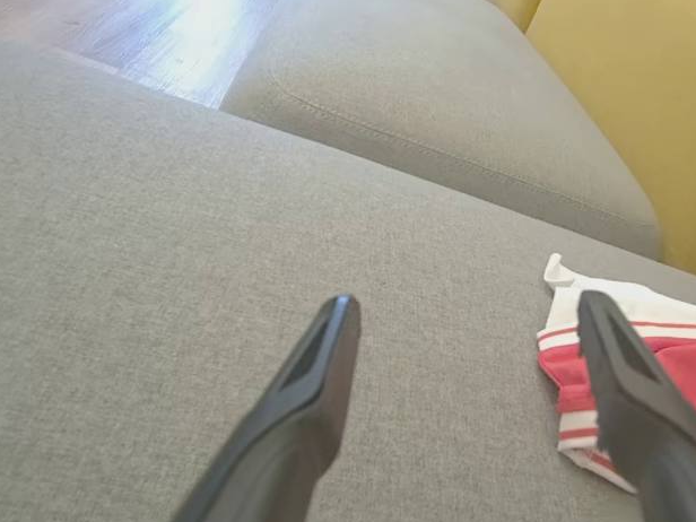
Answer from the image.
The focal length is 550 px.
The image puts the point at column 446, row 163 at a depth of 595 millimeters.
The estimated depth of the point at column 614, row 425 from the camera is 76 millimeters.
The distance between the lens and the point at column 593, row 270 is 388 millimeters.
